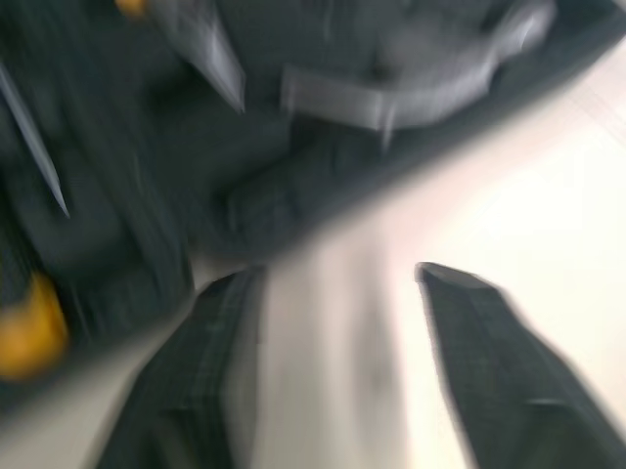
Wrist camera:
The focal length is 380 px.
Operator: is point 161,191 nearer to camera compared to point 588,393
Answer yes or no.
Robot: No.
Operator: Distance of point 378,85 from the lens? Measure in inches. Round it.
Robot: About 5 inches.
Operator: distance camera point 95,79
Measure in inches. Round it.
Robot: About 5 inches.
